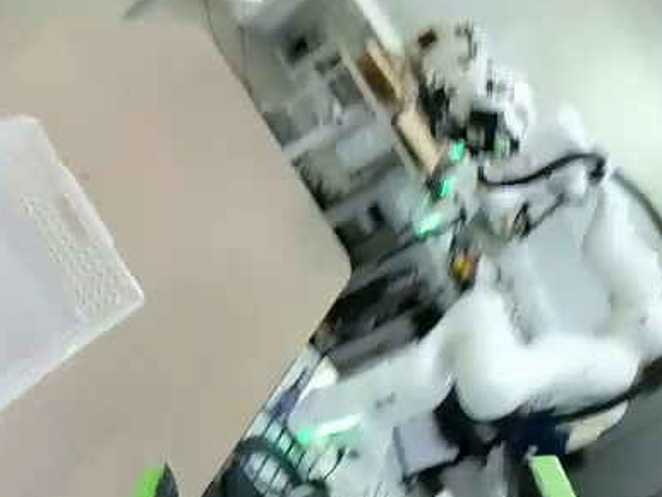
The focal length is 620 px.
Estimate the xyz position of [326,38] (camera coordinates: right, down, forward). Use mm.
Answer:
(-31, -1456, 4142)

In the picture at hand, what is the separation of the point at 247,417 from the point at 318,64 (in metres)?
3.783

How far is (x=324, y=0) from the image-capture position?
13.190 ft

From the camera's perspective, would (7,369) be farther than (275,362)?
No

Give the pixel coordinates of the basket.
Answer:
(71,235)

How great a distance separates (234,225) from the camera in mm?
898

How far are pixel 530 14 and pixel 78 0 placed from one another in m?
2.952

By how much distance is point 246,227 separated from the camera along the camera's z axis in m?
0.919

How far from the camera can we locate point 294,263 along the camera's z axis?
100.2cm

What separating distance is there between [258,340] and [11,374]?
384 millimetres

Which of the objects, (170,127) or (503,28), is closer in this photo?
(170,127)

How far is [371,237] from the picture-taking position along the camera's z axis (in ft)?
9.605

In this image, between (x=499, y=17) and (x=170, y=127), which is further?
(x=499, y=17)

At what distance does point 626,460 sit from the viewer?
129.75 inches

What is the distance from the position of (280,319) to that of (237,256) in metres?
0.111

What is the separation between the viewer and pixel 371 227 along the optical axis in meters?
3.061

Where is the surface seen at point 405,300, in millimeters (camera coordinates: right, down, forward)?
(347, 242, 2866)

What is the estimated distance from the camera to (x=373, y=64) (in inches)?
91.22
